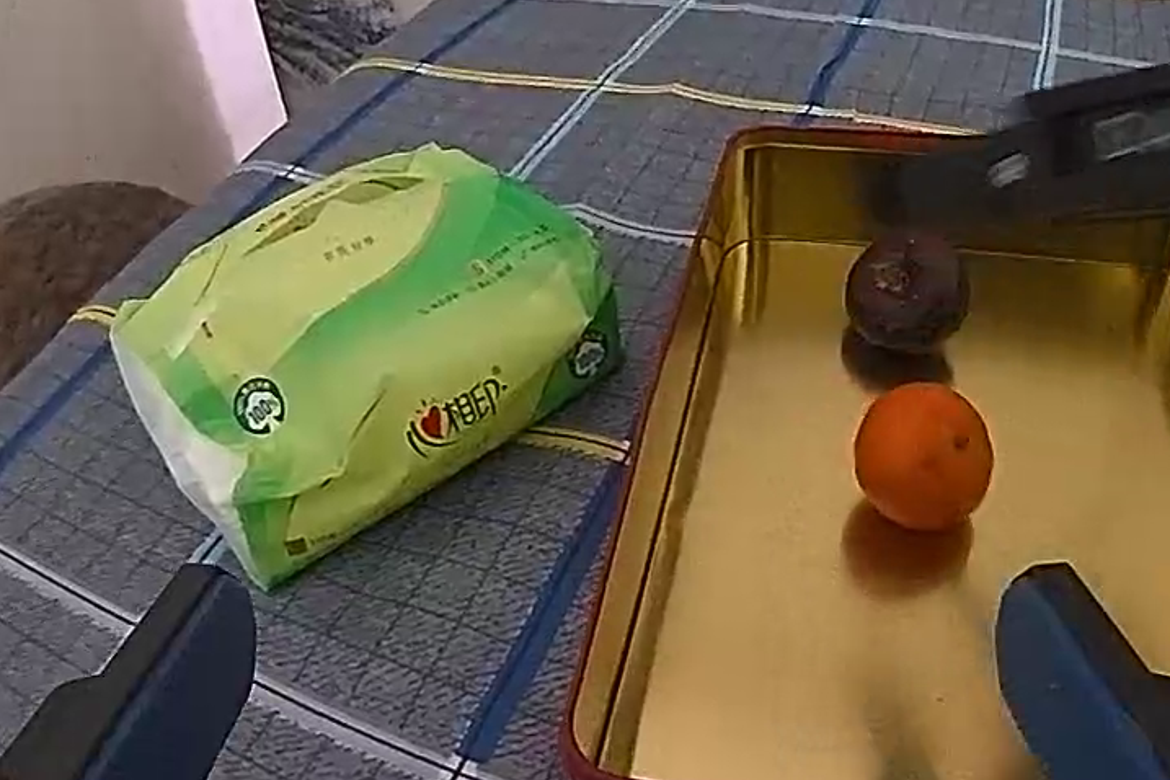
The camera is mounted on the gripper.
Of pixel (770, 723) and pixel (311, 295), pixel (770, 723) is lower.
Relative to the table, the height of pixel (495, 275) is 2 inches.
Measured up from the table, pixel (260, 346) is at 2 inches.
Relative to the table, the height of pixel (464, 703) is 0 inches.
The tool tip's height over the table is 4 inches.
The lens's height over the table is 9 inches.
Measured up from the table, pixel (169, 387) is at 2 inches.
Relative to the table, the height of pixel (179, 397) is 2 inches.
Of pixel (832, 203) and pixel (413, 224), pixel (413, 224) is higher.
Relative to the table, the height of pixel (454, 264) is 2 inches.
